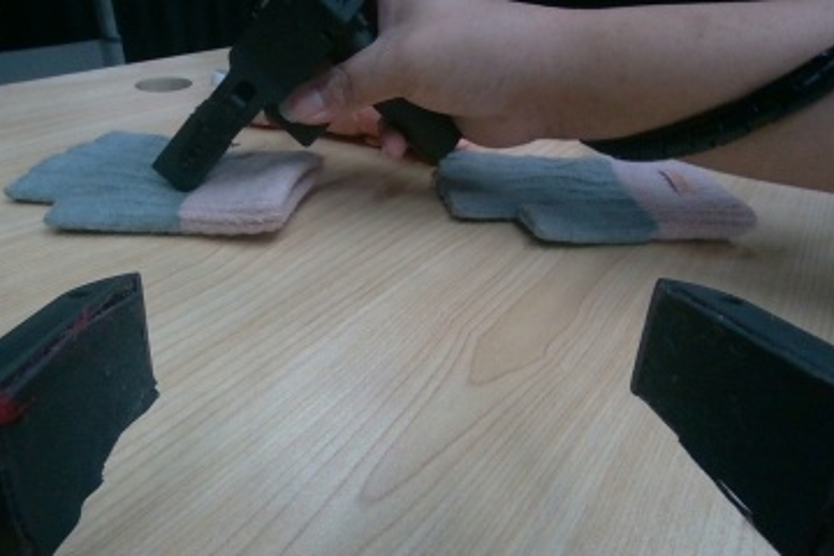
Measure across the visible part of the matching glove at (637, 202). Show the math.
Physical size ≈ 16.4 cm
Opposite edges: (437, 189), (754, 211)
Apparent size = √((754 − 437)² + (211 − 189)²) = 318 px
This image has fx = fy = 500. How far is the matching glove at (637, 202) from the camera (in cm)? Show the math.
Depth = focal length × physical size ÷ apparent size = 500 × 16.4 ÷ 318 = 25.8 cm
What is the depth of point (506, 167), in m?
0.309
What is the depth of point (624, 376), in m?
0.181
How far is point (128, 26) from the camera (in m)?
1.557
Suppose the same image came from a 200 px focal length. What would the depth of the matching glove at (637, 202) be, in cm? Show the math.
Depth = focal length × physical size ÷ apparent size = 200 × 16.4 ÷ 318 = 10.3 cm
